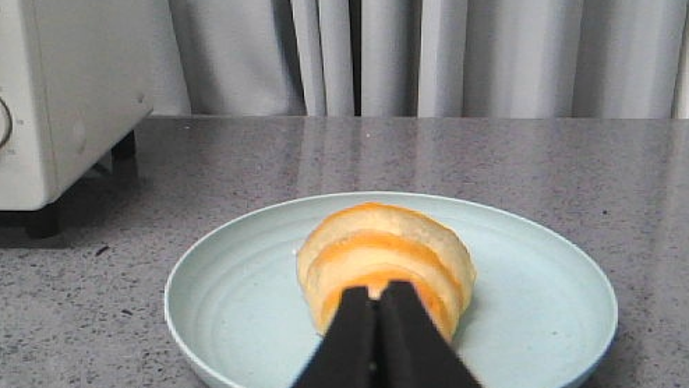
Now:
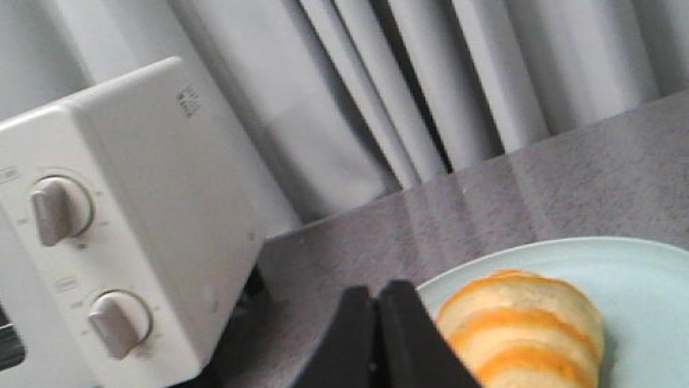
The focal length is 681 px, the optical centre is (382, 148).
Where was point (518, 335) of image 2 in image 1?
[398, 262]
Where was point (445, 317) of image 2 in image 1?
[329, 226]
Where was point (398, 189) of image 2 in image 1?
[301, 113]
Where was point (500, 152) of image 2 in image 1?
[411, 114]
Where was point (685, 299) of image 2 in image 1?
[554, 285]
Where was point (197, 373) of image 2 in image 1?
[38, 206]
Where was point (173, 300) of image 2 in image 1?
[41, 121]
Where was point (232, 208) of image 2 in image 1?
[131, 61]
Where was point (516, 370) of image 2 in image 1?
hidden
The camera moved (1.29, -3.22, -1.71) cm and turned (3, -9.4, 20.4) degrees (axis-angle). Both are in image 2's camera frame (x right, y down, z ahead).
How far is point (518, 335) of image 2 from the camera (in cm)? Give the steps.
In image 1: (398, 262)
Lens distortion: small
Without the rotation = (398, 262) rotated by (-3, 9.4, -20.4) degrees = (556, 268)
Disparity in y = 268 - 335 = -67 px
Pixels from centre = 268 - 148 = 120 px
Depth = (focal length · move down - pixels from centre · move ahead) / disparity = (681 · (-3.22) - 120 · (-1.71)) / (-67) = (-2192.82 - (-205.2)) / (-67) = -1987.62 / (-67) = 29.7 cm
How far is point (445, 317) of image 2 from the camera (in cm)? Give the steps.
In image 1: (329, 226)
Lens distortion: small
Without the rotation = (329, 226) rotated by (-3, 9.4, -20.4) degrees = (476, 256)
Disparity in y = 256 - 317 = -61 px
Pixels from centre = 256 - 148 = 108 px
Depth = (focal length · move down - pixels from centre · move ahead) / disparity = (681 · (-3.22) - 108 · (-1.71)) / (-61) = (-2192.82 - (-184.68)) / (-61) = -2008.14 / (-61) = 32.9 cm
